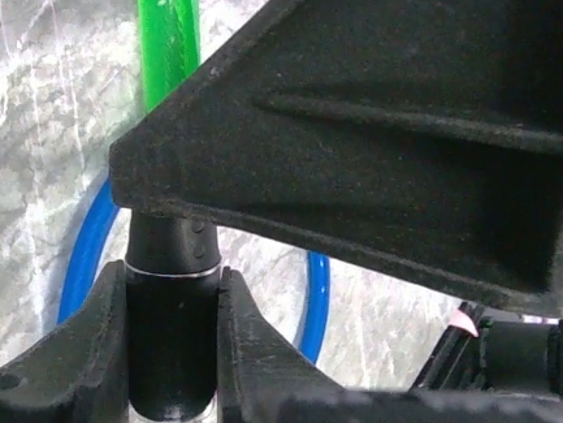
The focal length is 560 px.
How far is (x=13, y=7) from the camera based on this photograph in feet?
0.751

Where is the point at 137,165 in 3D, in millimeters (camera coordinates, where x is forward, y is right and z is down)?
(109, -29, -9)

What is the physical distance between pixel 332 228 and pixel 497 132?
0.030 meters

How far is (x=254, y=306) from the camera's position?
111 mm

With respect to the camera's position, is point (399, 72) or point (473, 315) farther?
point (473, 315)

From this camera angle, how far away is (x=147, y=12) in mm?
107

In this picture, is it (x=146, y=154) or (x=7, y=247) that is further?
(x=7, y=247)

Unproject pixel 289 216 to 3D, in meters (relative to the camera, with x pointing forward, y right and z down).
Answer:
(0.100, 0.001, 0.001)

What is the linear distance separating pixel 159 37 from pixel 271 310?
0.248 m

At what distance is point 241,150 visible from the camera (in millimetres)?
101

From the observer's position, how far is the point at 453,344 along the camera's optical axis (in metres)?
0.503

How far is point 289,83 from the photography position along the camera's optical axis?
0.094 metres

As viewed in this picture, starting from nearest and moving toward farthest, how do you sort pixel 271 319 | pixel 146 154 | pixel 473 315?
pixel 146 154 → pixel 271 319 → pixel 473 315

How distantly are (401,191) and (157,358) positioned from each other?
4.6cm

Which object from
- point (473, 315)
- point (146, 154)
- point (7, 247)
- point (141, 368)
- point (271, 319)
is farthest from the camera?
point (473, 315)

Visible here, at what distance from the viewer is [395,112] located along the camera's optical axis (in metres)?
0.085

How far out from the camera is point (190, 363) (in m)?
0.083

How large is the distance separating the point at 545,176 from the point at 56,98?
0.215 m

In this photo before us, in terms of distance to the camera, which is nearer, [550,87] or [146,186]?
[550,87]

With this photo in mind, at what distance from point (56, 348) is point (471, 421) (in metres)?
0.068

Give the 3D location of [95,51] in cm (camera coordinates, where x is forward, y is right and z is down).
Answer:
(25.9, -8.9, -7.7)

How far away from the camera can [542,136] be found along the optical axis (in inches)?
3.00
